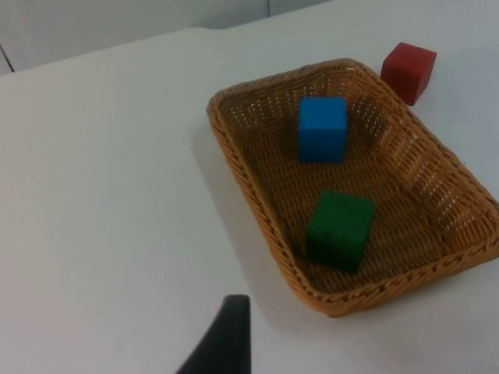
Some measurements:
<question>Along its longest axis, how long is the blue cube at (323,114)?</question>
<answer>6.9 cm.</answer>
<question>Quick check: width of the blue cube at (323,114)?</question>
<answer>4.7 cm.</answer>
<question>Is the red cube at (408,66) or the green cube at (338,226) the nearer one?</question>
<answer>The green cube.</answer>
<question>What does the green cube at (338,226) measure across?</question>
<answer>5.0 cm.</answer>
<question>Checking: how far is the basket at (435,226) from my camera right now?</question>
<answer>46.6 cm.</answer>
